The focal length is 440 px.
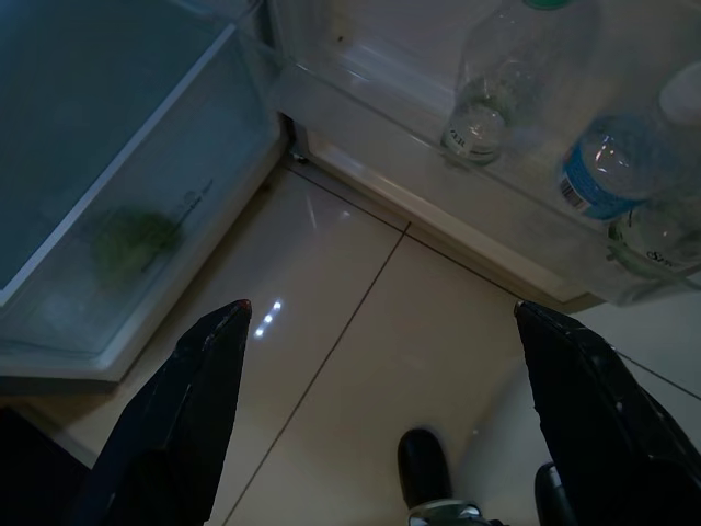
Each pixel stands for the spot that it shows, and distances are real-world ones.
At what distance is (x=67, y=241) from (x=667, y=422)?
0.42 metres

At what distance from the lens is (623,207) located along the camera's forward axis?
0.28m

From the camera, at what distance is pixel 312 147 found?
2.294 ft

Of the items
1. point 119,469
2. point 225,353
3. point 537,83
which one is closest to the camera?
point 119,469

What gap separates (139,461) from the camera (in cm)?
6.3

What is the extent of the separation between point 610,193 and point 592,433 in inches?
9.91

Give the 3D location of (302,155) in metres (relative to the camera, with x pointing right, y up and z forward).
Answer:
(-0.082, 0.185, 0.753)

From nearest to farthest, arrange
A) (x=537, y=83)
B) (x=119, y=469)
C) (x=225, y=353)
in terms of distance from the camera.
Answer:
(x=119, y=469) < (x=225, y=353) < (x=537, y=83)

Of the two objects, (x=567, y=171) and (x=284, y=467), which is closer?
(x=567, y=171)

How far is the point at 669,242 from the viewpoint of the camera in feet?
0.90

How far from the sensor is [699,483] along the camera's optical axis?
2.37 inches

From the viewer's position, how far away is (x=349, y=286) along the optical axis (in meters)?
0.75

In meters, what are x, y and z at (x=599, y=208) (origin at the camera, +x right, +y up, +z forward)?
(0.169, 0.036, 0.294)

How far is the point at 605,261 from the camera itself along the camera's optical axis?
0.32 metres

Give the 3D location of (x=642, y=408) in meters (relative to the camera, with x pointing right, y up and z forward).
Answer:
(0.047, -0.024, 0.069)

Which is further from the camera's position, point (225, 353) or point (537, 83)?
point (537, 83)

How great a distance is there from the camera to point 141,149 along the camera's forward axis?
0.37 m

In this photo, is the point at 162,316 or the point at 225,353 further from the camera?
the point at 162,316

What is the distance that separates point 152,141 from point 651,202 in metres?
0.39

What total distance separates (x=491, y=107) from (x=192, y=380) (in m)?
0.31

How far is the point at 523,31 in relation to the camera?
0.26m
